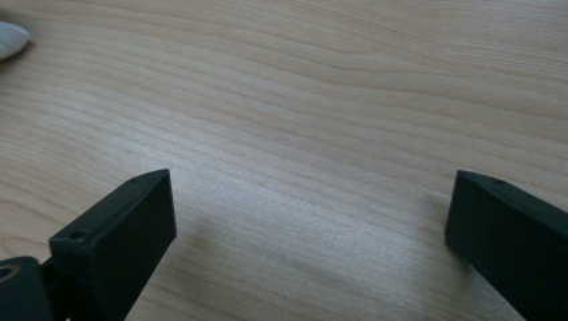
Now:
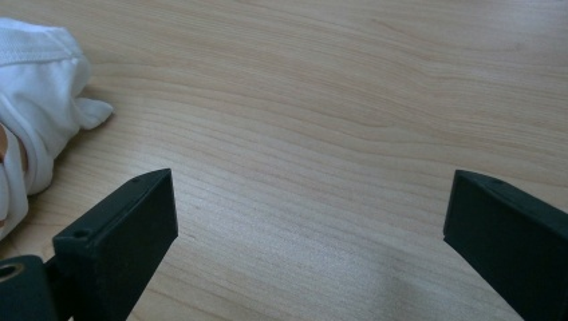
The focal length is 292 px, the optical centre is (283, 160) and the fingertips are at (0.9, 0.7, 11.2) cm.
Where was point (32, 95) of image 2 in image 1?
out of view
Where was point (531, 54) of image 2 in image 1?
out of view
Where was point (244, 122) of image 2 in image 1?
[192, 50]
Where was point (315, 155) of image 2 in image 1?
[276, 88]
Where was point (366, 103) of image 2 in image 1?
[343, 27]
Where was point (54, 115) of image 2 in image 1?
out of view
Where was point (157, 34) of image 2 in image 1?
out of view
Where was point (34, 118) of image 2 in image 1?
out of view
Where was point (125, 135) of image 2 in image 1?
[45, 68]
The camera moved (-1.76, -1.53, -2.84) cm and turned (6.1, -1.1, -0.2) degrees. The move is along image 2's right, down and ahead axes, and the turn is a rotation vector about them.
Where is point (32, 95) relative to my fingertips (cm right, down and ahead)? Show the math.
In image 1: out of view, so can't triangulate
Estimated depth ≈ 14.3 cm
Right of the camera = (x - centre x) * depth / focal length = (32 - 283) * 14.3 / 292 = -12.3 cm
Down from the camera = (y - centre y) * depth / focal length = (95 - 160) * 14.3 / 292 = -3.2 cm
From the fingertips = (right, down, depth) - fingertips = (-12.3, -3.2, 14.3) - (0.9, 0.7, 11.2) = (-13.2, -3.9, 3.1) cm
If I closed now, would that point be between the fingertips? no
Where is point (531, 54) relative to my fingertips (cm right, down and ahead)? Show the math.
In image 1: out of view, so can't triangulate
Estimated depth ≈ 18.3 cm
Right of the camera ≈ 15.7 cm
Down from the camera ≈ -6.7 cm
From the fingertips = (right, down, depth) - fingertips = (15.7, -6.7, 18.3) - (0.9, 0.7, 11.2) = (14.8, -7.4, 7.1) cm
If I closed now, would that point be between the fingertips? no
